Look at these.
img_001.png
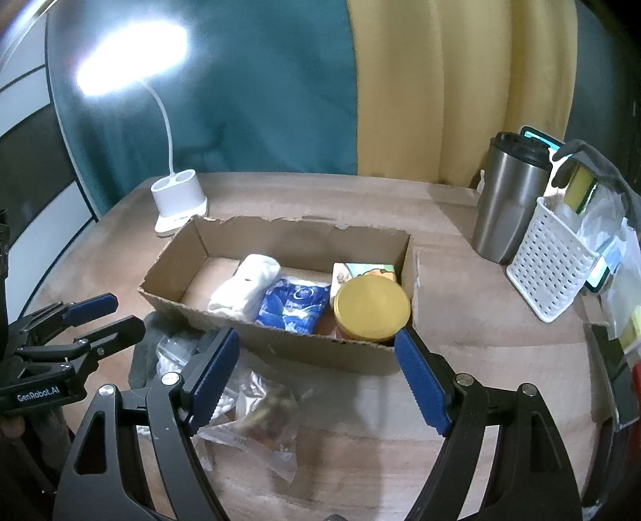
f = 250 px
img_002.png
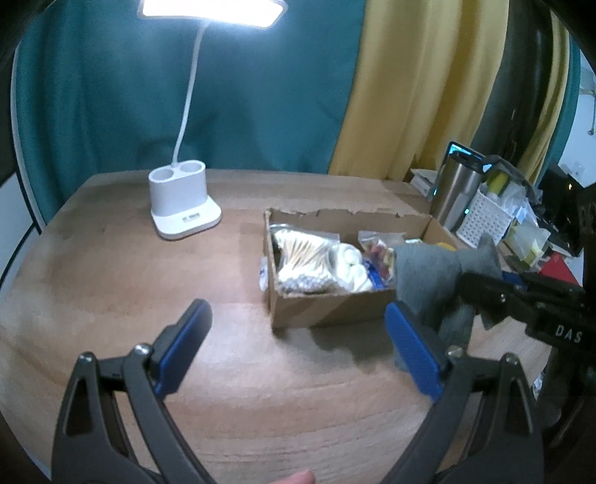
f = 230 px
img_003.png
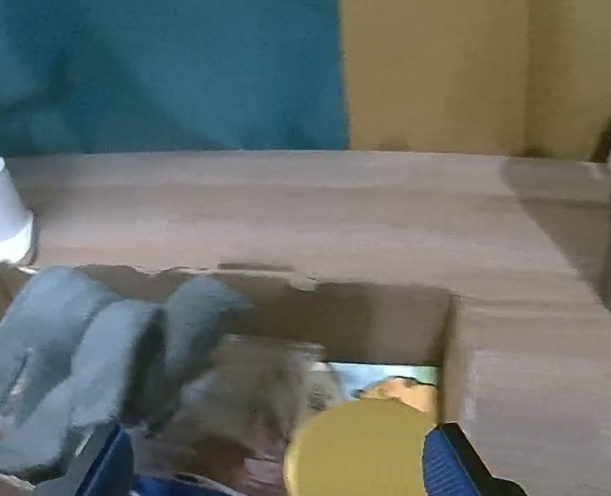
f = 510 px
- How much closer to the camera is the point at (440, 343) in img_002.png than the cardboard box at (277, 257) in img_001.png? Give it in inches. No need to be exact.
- 8 in
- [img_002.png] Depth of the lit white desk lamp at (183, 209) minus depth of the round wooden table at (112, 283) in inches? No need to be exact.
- 4 in
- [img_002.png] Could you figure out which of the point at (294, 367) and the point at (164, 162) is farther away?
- The point at (164, 162)
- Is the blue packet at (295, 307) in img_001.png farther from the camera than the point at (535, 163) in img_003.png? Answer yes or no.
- No
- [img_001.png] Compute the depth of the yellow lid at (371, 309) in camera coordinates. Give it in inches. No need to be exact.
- 7 in
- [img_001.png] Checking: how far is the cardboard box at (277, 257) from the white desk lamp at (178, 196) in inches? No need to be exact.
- 9 in
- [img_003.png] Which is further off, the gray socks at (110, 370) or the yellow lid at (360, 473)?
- The gray socks
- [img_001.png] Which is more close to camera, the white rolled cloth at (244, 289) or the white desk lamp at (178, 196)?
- The white rolled cloth
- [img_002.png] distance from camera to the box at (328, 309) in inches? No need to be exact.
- 8 in
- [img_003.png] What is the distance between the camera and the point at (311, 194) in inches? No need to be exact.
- 17 in
